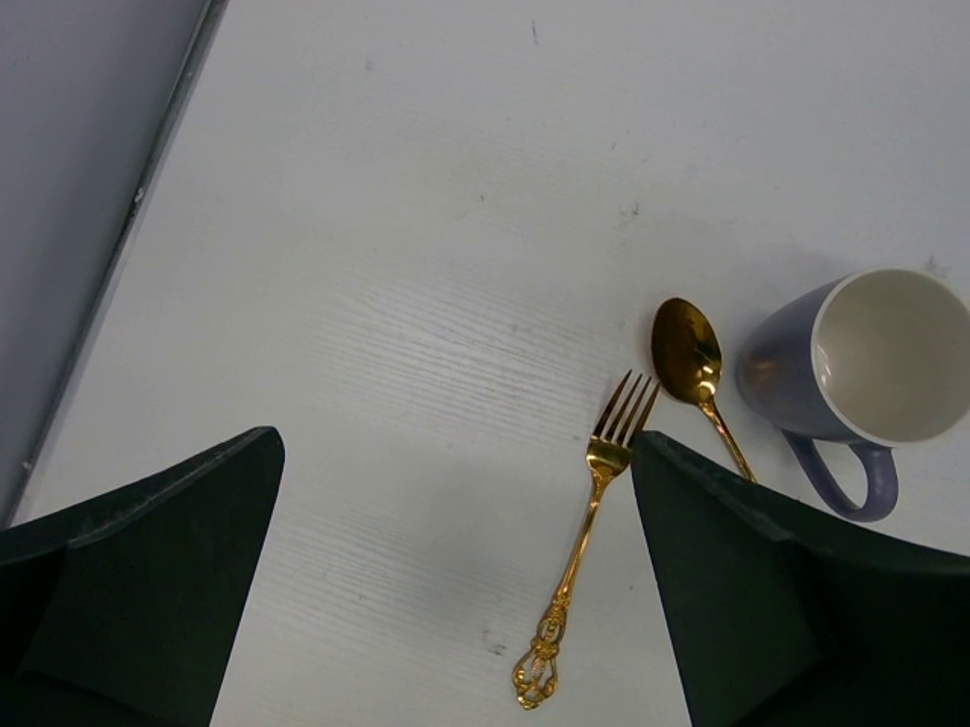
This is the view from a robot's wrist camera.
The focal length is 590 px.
Where does the gold fork at x=608, y=453 sit, left or right, with respect to the gripper?
(a) left
(b) right
b
What is the projected distance from the fingertips to the spoon at x=685, y=347 along the approach direction?
(a) 90.8cm
(b) 26.3cm
(c) 14.2cm
(d) 48.9cm
c
how far left or right do the fingers have to go to be in line with the mug at x=860, y=364
(a) left: 21.7cm
(b) right: 21.7cm
b
